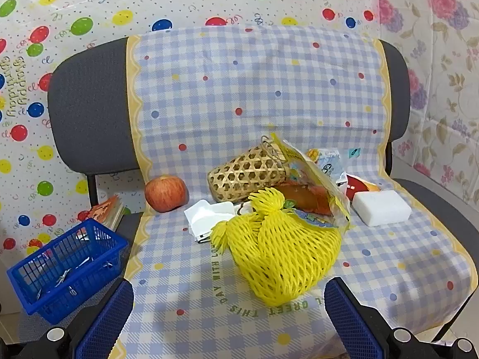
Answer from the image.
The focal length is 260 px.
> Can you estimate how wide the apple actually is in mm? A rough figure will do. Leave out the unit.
81
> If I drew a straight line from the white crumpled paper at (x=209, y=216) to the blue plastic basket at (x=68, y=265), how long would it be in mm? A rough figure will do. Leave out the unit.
244
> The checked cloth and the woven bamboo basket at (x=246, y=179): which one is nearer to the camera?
checked cloth
